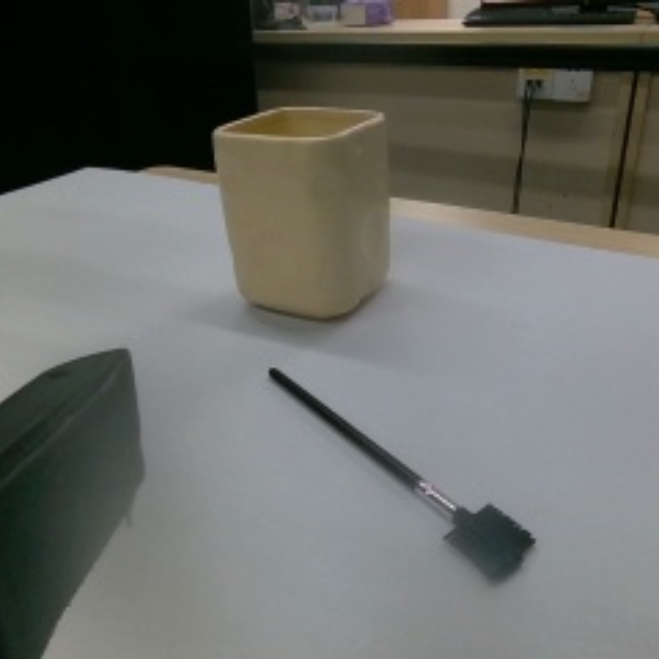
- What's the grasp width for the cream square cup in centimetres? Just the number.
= 9.8
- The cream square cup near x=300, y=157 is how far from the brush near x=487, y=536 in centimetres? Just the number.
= 20.3
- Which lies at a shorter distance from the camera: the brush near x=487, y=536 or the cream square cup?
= brush
